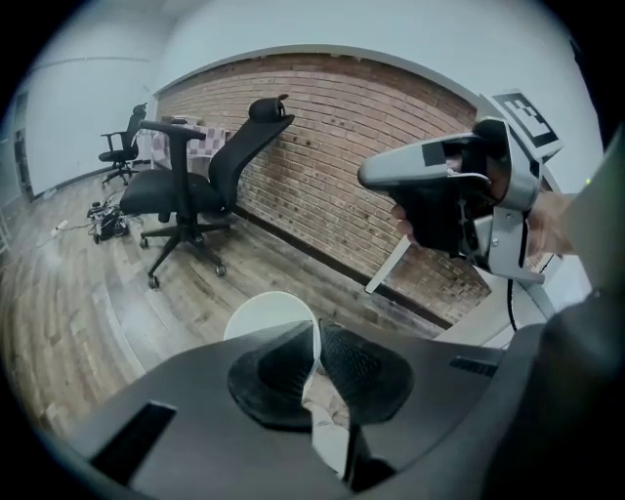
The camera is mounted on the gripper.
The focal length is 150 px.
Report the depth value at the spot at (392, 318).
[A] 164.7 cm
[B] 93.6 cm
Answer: B
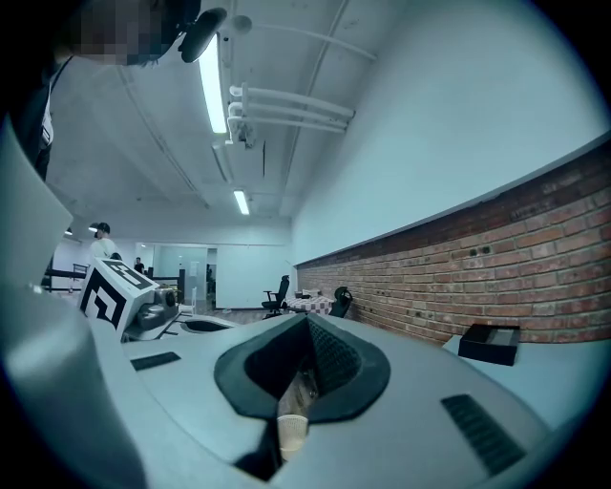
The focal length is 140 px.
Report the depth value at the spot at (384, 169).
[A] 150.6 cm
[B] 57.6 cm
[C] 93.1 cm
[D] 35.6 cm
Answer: C
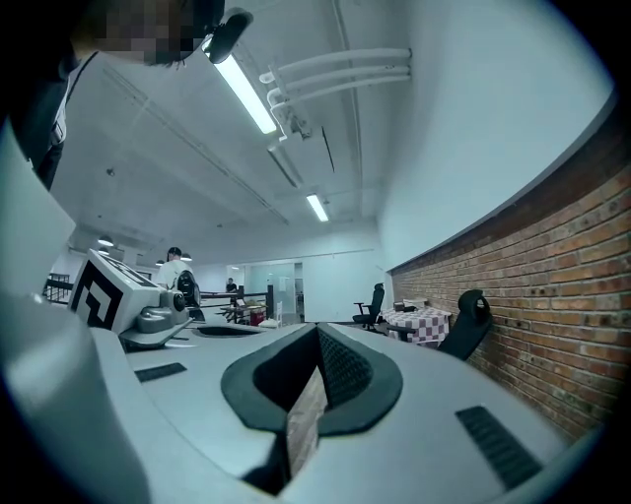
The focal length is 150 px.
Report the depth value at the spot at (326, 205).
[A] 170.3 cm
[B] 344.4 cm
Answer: B
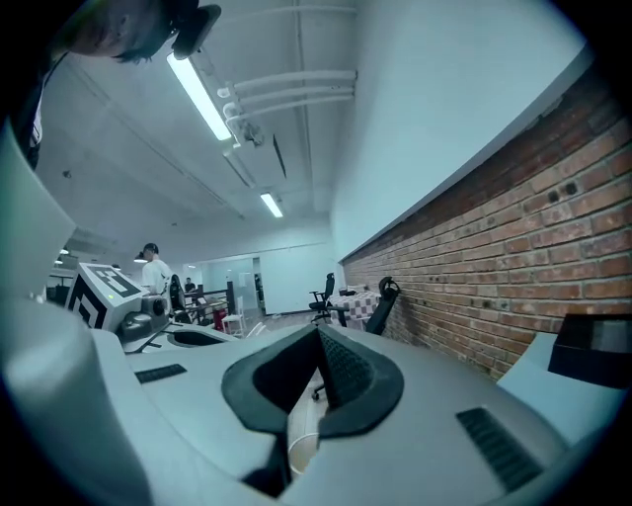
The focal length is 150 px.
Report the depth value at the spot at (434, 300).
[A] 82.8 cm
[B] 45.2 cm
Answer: A
